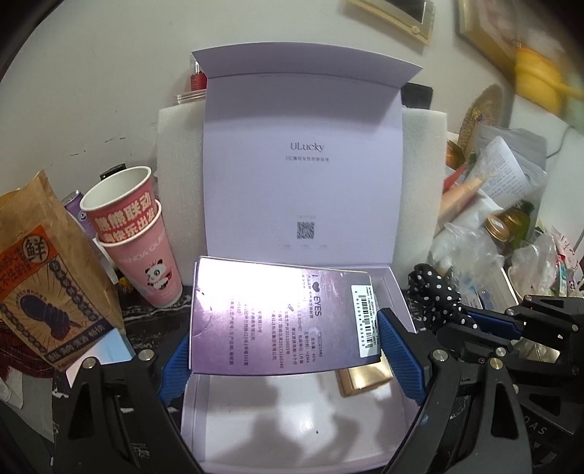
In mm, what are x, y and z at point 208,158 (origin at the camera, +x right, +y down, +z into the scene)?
(-87, -94, 213)

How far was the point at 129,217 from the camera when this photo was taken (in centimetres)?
16.8

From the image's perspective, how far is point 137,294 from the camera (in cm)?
28.0

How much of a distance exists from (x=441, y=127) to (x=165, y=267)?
0.365m

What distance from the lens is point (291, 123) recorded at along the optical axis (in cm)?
20.7

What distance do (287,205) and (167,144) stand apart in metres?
0.157

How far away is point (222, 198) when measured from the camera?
22.8cm

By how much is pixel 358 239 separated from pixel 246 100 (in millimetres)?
200

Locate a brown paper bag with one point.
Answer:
(47, 277)

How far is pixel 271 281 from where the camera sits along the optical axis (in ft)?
0.320

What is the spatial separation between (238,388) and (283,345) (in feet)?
0.546

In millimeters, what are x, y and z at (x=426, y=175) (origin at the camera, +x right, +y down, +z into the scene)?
(161, -84, 220)

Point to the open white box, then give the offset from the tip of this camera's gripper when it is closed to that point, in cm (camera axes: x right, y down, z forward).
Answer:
[256, 419], offset (-3.5, 14.1, 4.4)

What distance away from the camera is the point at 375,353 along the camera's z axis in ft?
0.318

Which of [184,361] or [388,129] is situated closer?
[184,361]

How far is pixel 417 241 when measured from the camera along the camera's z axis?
0.255 meters

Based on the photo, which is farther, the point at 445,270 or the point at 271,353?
the point at 445,270

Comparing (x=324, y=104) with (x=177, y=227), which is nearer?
(x=324, y=104)

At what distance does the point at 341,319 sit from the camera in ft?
0.327
